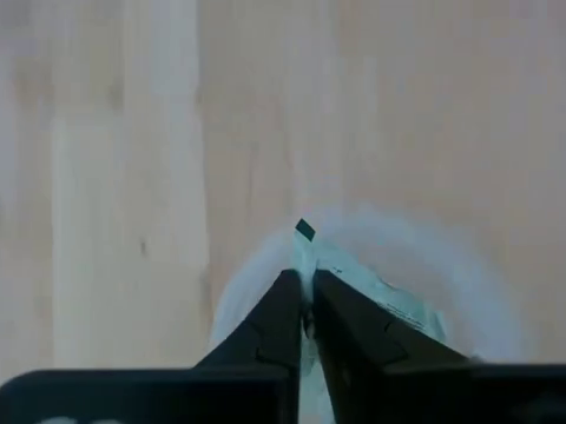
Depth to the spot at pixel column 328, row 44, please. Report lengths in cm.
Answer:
The depth is 21.8cm.
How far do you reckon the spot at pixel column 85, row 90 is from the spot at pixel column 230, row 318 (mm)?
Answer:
Just about 168mm.
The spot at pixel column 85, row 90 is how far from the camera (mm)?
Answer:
It's roughly 234mm from the lens.
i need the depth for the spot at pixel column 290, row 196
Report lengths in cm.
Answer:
Approximately 20.8cm.
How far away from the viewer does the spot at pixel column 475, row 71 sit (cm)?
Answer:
The spot at pixel column 475, row 71 sits about 20.5cm away.
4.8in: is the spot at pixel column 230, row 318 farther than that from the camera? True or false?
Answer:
true
